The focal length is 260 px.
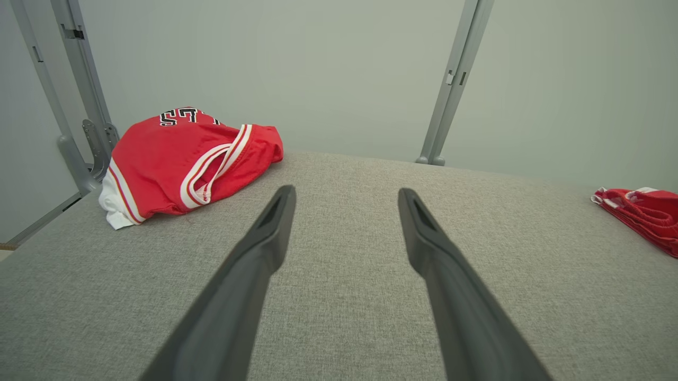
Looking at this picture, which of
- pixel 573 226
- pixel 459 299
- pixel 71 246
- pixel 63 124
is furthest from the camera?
pixel 63 124

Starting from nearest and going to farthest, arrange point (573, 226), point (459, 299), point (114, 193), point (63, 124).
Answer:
point (459, 299) → point (114, 193) → point (573, 226) → point (63, 124)

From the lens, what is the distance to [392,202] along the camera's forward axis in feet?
1.090

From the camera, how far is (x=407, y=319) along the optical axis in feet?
0.671

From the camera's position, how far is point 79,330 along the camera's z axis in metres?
0.169

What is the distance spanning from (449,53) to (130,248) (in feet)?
2.380

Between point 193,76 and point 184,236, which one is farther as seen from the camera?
point 193,76

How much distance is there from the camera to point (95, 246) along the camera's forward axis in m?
0.229

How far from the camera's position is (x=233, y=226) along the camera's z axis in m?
0.266

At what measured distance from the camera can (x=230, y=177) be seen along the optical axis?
1.031 ft

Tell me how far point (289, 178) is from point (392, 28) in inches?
18.14

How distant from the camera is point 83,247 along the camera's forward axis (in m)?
0.227

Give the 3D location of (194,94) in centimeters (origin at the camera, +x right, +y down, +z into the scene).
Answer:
(-34.1, -21.2, 61.1)

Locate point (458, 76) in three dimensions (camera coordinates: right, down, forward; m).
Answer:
(0.315, -0.278, 0.667)

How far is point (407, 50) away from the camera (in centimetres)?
61.8

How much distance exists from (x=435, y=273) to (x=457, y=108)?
74.3cm

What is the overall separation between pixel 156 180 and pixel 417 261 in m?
0.284

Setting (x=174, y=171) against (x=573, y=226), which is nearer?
(x=174, y=171)

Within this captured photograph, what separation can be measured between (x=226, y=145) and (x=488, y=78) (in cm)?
67.5

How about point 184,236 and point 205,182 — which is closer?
point 184,236

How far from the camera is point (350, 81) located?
2.098 ft

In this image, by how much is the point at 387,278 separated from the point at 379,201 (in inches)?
4.55

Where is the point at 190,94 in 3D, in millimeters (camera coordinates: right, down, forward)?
(-350, -213, 611)
